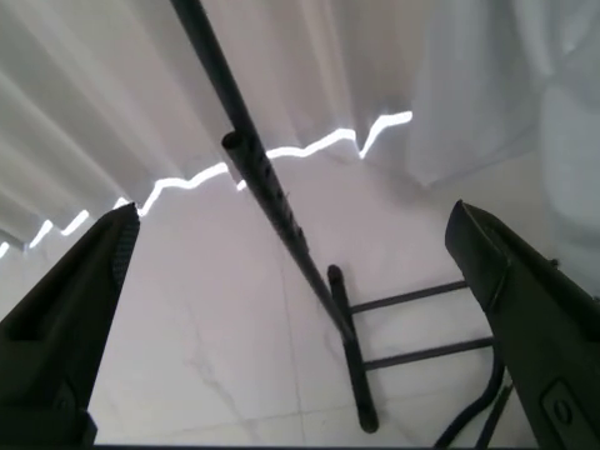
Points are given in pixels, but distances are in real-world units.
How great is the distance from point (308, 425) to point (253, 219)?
60.6 cm

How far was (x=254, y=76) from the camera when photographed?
111.0 centimetres

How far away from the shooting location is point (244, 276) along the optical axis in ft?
3.852

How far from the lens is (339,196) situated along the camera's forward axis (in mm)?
1233

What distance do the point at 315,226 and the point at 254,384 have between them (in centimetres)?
46.6

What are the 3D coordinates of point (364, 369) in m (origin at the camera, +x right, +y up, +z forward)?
(0.146, -0.334, 0.955)

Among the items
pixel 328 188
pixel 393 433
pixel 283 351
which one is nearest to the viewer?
pixel 393 433

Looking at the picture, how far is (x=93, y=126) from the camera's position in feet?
3.690

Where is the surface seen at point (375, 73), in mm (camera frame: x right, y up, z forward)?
(212, 432, 1184)

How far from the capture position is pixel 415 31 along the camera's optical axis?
1.076m

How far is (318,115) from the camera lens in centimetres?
126.8

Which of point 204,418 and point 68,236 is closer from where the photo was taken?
point 204,418

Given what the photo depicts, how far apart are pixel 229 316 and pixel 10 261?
0.953m

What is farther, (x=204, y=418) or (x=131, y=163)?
(x=131, y=163)

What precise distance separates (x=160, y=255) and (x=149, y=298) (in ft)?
0.476

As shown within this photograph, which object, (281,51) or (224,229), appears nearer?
(281,51)

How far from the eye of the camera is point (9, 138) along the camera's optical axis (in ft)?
3.510

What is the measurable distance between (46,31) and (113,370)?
2.948 feet

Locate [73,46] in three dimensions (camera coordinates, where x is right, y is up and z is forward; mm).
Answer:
(-543, 428, 922)

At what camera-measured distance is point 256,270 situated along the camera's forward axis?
117.6cm

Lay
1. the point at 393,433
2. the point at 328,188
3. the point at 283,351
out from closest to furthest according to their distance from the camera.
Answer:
the point at 393,433, the point at 283,351, the point at 328,188

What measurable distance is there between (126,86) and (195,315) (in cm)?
65.9

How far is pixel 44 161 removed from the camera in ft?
3.828
